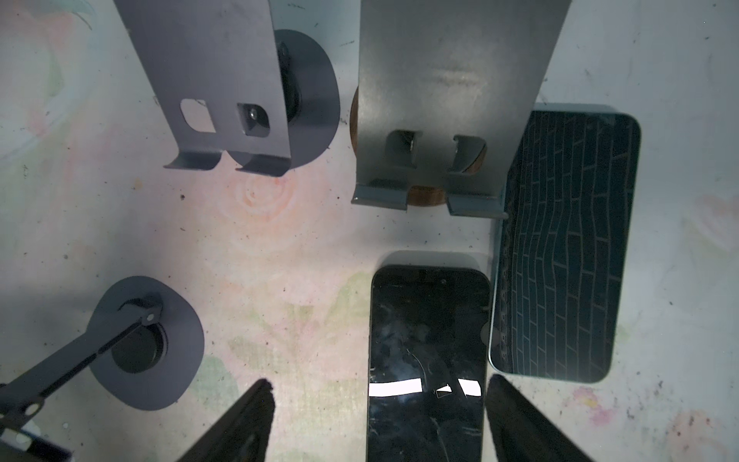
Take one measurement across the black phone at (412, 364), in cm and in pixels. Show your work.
Actual size ≈ 7.1 cm
Edge pixels: (369, 363), (485, 366)
Size in pixels = √((485 − 369)² + (366 − 363)²) = 116 px
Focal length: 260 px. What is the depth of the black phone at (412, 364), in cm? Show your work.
Distance from the camera = focal length × actual size ÷ size in pixels = 260 × 7.1 ÷ 116 = 15.9 cm
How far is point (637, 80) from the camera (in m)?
0.155
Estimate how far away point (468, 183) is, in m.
0.120
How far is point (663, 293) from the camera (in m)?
0.158
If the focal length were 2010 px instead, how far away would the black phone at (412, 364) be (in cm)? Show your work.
Distance from the camera = focal length × actual size ÷ size in pixels = 2010 × 7.1 ÷ 116 = 123.0 cm
